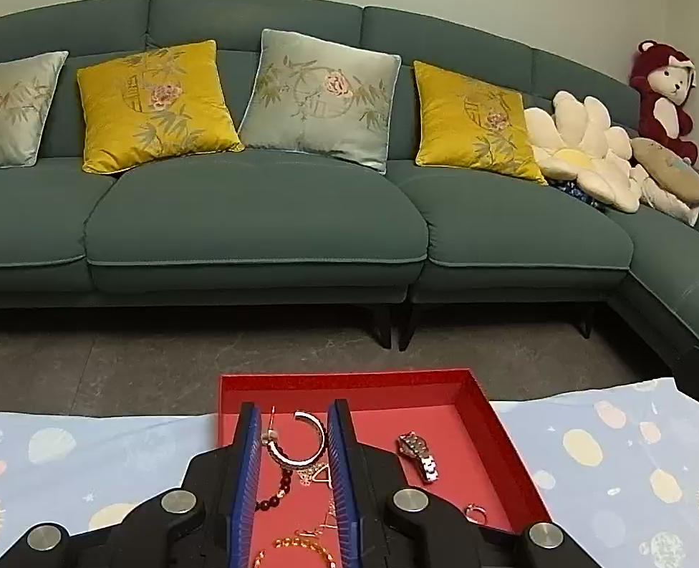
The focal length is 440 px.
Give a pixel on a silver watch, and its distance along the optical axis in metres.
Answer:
(417, 454), 0.361 metres

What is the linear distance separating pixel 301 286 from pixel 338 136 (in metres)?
0.49

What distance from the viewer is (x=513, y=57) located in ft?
4.82

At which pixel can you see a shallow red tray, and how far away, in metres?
[480,420], 0.390 metres

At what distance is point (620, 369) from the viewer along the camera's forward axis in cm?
120.5

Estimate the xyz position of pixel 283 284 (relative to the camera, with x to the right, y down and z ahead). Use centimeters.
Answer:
(-13.0, 0.1, 87.2)

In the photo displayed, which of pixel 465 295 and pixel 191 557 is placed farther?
pixel 465 295

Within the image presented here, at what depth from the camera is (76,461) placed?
0.978 ft

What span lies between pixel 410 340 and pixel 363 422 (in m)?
0.75

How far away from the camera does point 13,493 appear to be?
0.25 metres

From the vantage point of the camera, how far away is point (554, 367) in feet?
3.84

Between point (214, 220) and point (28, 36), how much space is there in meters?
1.07

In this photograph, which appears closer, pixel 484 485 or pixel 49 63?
pixel 484 485

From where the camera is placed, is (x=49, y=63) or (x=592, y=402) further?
(x=49, y=63)

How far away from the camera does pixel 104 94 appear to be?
98.1 centimetres

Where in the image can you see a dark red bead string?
[278, 488]

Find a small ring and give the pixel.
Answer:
(474, 513)

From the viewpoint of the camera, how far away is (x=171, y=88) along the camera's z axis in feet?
3.38

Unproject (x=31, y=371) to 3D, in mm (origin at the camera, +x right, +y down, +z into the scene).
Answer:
(-747, 201, 842)

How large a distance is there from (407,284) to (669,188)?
1307 mm

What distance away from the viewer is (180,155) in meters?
1.03

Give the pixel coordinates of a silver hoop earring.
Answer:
(306, 435)
